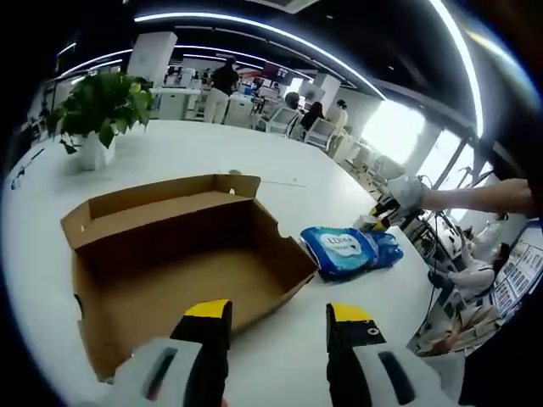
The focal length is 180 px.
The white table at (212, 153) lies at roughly 57 centimeters from the camera.
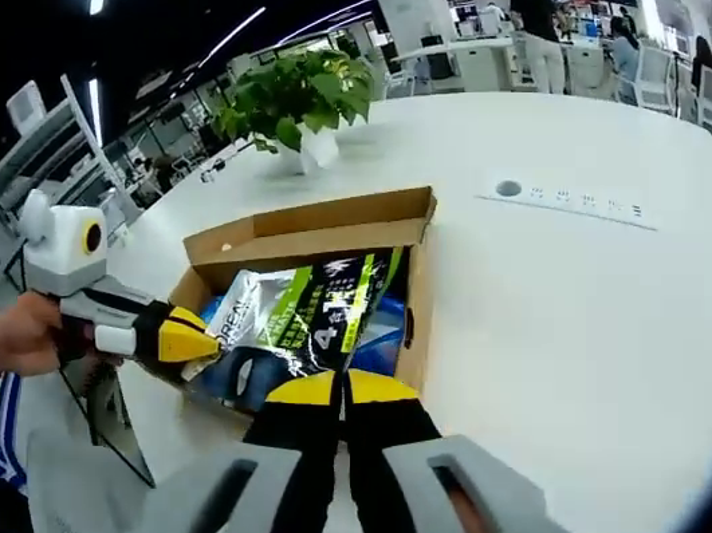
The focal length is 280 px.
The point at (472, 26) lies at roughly 317 centimeters from the camera.
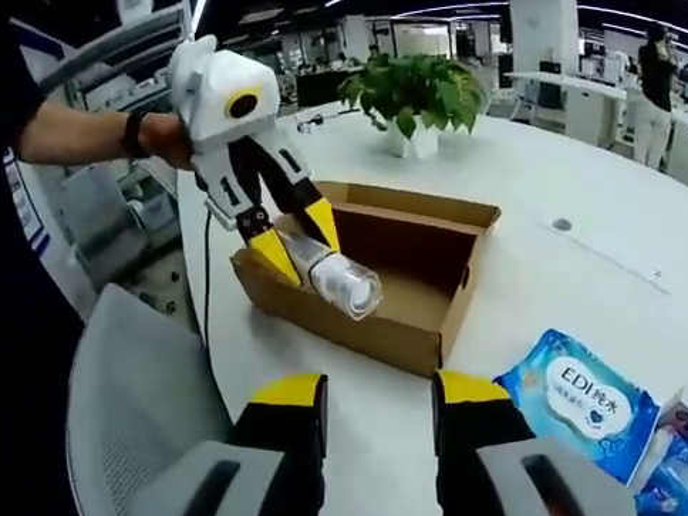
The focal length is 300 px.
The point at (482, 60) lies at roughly 425 centimeters from the camera.
